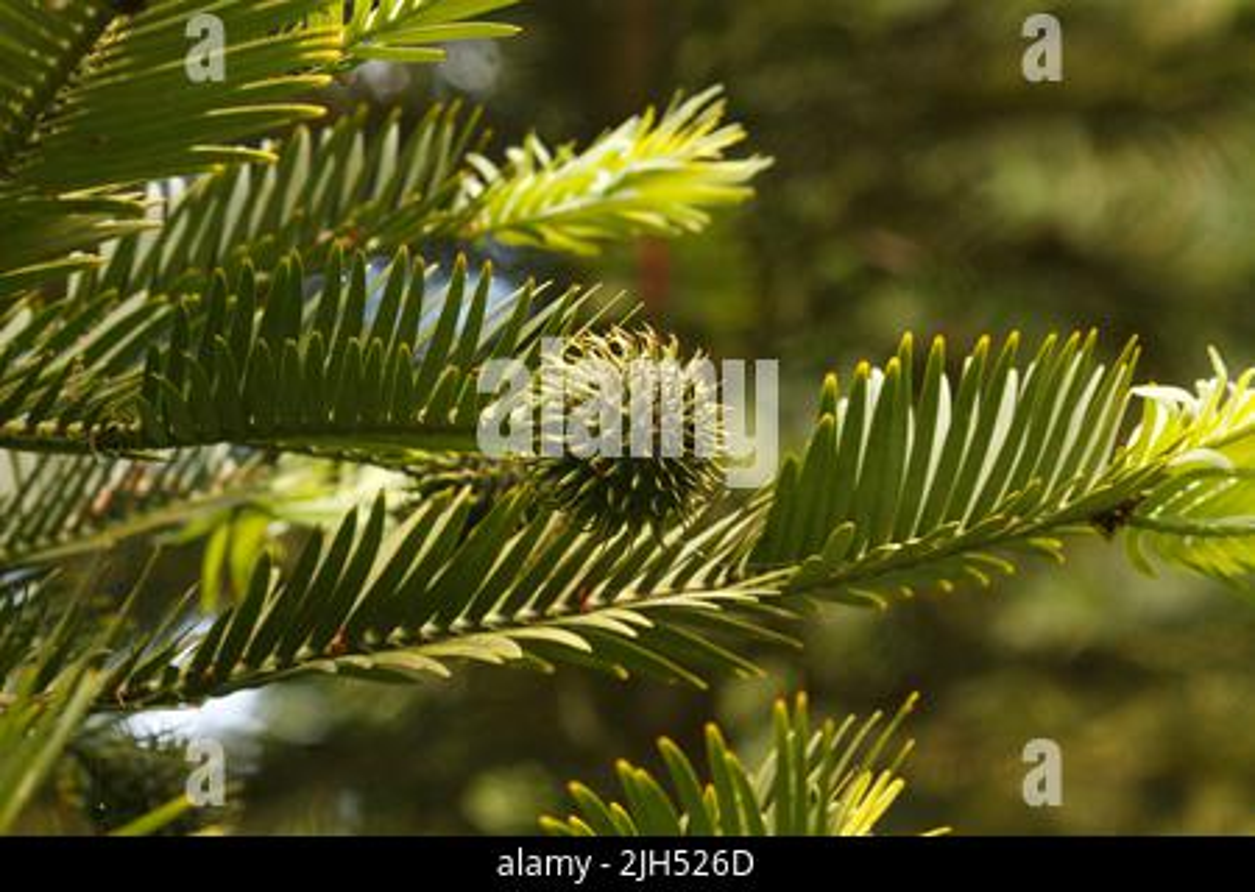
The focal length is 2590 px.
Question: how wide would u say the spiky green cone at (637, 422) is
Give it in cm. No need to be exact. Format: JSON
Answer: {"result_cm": 7}

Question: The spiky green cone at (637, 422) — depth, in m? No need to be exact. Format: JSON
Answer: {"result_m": 0.87}

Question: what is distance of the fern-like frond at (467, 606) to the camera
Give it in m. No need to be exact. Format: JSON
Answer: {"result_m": 0.86}

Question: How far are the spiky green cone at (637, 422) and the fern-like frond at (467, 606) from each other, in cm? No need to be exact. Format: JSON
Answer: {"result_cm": 8}

